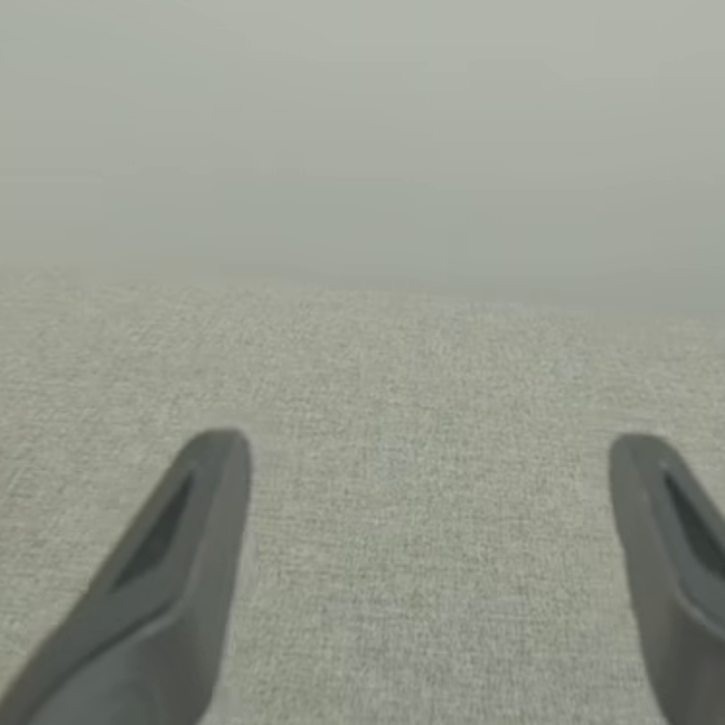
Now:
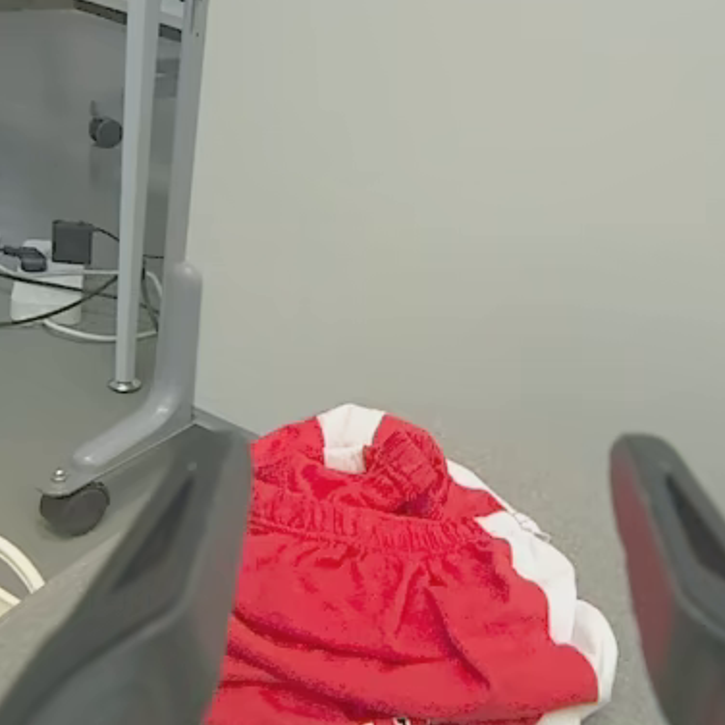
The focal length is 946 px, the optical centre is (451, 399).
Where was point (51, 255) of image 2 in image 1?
out of view
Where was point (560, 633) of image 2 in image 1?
out of view
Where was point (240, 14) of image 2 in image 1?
out of view
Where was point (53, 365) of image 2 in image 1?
out of view
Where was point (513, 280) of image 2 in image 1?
out of view
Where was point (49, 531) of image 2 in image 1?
out of view
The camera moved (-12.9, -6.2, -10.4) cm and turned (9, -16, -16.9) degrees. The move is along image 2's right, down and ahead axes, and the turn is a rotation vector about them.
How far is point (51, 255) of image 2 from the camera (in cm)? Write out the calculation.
In image 1: out of view, so can't triangulate
Depth ≈ 152.3 cm
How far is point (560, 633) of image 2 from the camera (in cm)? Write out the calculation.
In image 1: out of view, so can't triangulate
Depth ≈ 36.2 cm
